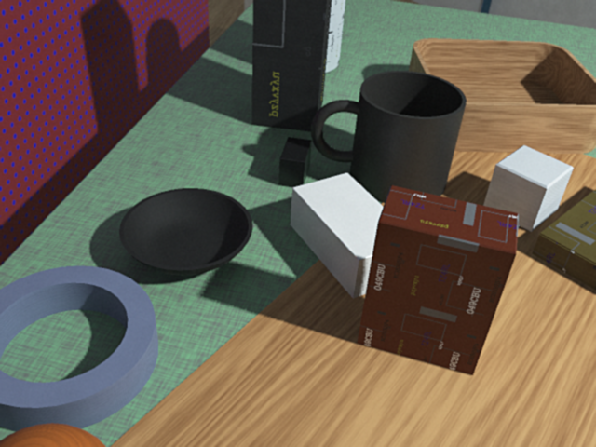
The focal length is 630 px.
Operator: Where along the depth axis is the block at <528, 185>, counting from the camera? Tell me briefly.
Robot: The camera depth at the block at <528, 185> is 479 millimetres.
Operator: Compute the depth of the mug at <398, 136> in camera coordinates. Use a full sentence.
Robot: The mug at <398, 136> lies at roughly 476 millimetres from the camera.
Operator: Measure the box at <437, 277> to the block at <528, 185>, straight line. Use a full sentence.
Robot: A string stretched from the box at <437, 277> to the block at <528, 185> would measure 177 millimetres.
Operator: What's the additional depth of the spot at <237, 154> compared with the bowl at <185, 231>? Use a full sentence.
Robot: The depth of the spot at <237, 154> exceeds that of the bowl at <185, 231> by 96 millimetres.
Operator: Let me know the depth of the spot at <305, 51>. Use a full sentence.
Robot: The spot at <305, 51> has a depth from the camera of 553 millimetres.
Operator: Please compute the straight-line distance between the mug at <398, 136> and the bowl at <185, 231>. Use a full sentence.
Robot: A straight line from the mug at <398, 136> to the bowl at <185, 231> would be 175 millimetres long.
